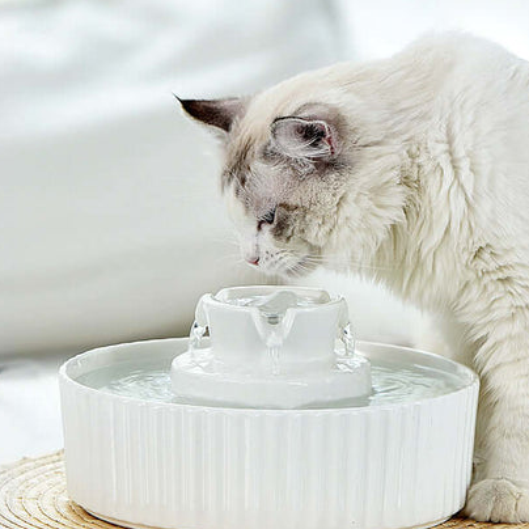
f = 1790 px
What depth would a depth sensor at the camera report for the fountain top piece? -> Its depth is about 39.3 inches.
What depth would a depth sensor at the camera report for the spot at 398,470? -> Its depth is about 38.5 inches.
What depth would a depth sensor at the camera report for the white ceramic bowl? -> Its depth is about 37.5 inches.
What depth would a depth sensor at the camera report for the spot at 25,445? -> Its depth is about 47.2 inches.
